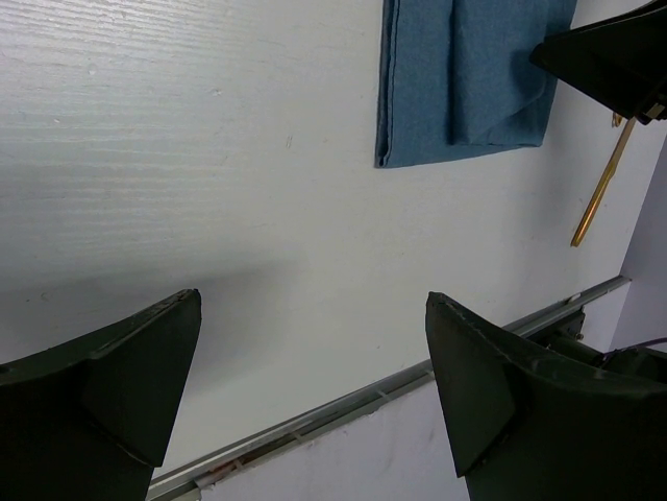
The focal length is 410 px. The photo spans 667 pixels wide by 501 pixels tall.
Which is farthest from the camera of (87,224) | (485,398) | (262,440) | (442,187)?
(442,187)

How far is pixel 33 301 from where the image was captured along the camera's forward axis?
182mm

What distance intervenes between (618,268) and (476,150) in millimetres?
492

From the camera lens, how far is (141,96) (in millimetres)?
180

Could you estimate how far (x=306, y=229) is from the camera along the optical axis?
10.21 inches

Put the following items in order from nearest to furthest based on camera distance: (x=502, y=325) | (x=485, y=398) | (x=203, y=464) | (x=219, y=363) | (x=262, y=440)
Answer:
(x=485, y=398) → (x=219, y=363) → (x=203, y=464) → (x=262, y=440) → (x=502, y=325)

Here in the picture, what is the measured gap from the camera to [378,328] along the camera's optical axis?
1.104ft

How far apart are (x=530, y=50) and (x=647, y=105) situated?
9.3 centimetres

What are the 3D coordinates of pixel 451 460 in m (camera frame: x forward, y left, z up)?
(0.503, -0.156, -0.255)

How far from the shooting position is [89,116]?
0.171m

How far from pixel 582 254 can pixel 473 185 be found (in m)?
0.301

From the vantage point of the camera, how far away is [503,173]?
0.371 meters

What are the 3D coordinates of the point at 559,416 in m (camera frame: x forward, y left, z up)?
(0.063, -0.037, -0.025)

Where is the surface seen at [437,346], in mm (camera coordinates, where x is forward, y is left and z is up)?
(133, -36, -30)

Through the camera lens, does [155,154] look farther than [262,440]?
No

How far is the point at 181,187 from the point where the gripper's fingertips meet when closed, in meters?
0.100

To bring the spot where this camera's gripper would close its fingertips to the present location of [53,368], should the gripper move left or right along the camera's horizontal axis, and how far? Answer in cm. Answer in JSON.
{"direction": "left", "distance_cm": 4.6}

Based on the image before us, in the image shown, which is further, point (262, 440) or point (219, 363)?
point (262, 440)

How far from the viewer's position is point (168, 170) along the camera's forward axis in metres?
0.198

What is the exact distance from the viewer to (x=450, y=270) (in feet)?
1.218

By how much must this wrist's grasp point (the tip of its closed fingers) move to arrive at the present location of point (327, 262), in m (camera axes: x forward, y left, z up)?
(0.130, -0.007, 0.011)

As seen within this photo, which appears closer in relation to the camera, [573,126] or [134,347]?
[134,347]

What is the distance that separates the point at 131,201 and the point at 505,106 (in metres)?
0.279

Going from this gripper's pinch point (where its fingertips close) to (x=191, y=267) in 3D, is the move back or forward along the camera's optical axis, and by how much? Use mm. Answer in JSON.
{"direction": "forward", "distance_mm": 72}

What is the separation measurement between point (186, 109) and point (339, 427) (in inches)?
10.70

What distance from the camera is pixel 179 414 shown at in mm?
248

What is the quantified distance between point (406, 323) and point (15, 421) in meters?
0.319
